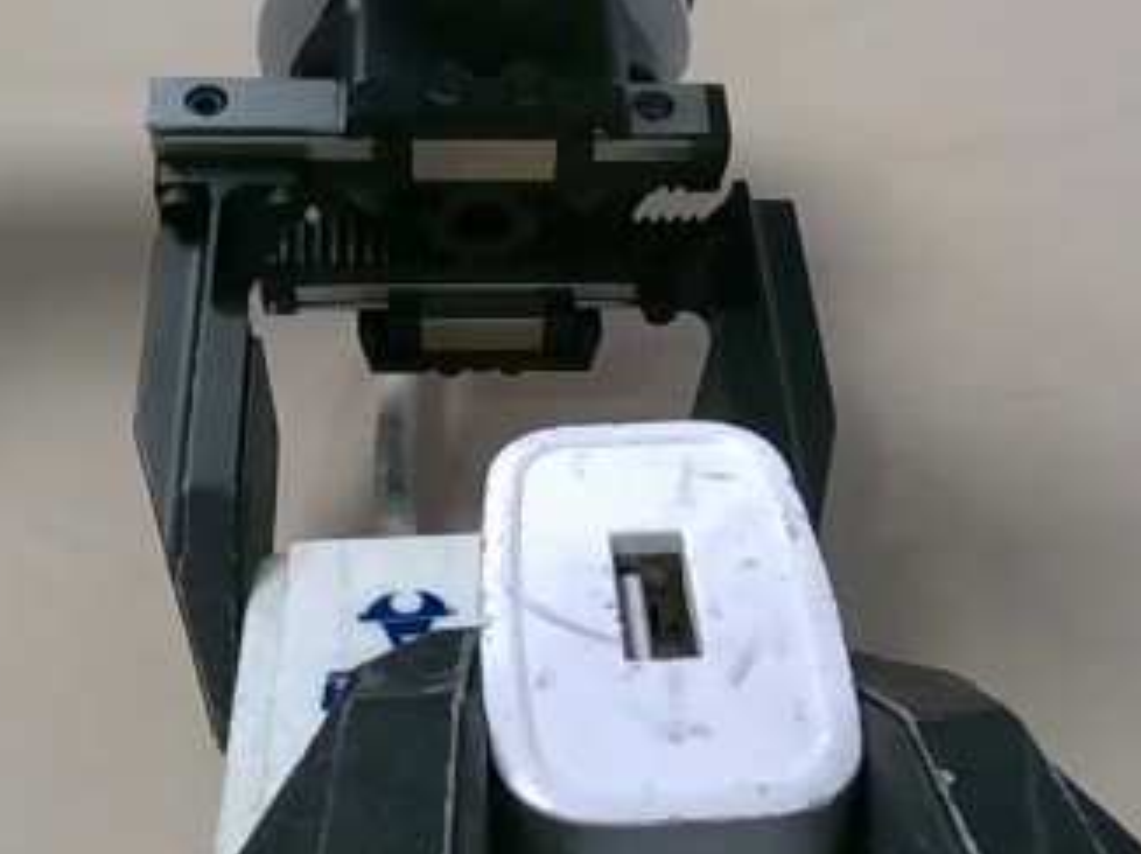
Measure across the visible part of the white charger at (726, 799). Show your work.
Physical size ≈ 1.9 cm
Endpoints: (507, 813), (849, 792)
Size in pixels = sqrt((849 - 507)^2 + (813 - 792)^2) = 343 px
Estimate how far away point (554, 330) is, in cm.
20.5
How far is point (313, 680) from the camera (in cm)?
14.8
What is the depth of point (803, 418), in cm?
17.3
